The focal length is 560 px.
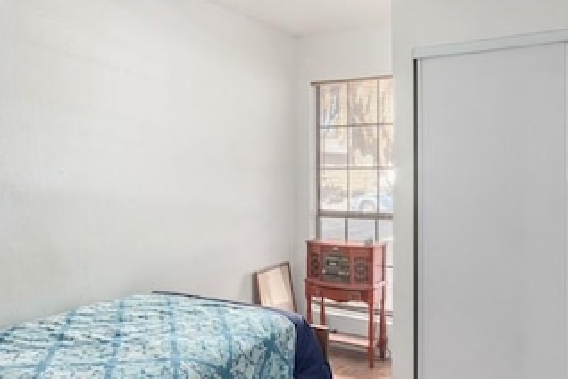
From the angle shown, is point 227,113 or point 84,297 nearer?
point 84,297

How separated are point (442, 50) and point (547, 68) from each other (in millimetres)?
562

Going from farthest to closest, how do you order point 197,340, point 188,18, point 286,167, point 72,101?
point 286,167 > point 188,18 > point 72,101 > point 197,340

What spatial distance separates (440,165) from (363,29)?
1.63 m

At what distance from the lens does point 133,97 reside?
317 centimetres

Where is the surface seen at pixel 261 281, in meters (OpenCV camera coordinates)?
(-0.17, 0.68, 4.24)

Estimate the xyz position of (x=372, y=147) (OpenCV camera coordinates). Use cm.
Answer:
(71, -35, 453)

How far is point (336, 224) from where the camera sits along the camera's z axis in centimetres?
470

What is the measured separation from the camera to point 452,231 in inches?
125

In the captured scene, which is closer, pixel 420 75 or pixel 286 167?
pixel 420 75

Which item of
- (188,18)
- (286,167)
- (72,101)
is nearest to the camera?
(72,101)

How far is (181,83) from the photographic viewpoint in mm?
3507

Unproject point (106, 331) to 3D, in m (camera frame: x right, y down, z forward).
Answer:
(-0.76, 0.60, 2.43)

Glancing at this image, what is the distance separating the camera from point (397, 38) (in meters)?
3.33

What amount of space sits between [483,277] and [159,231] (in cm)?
187

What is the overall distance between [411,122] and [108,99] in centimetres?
173

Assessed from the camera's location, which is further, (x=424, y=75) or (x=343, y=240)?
(x=343, y=240)

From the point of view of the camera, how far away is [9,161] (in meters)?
2.55

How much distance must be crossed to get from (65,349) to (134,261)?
3.46 ft

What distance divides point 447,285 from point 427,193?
525 millimetres

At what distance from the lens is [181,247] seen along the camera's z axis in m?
3.55

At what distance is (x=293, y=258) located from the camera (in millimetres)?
4692

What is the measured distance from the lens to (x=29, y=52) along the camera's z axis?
261cm
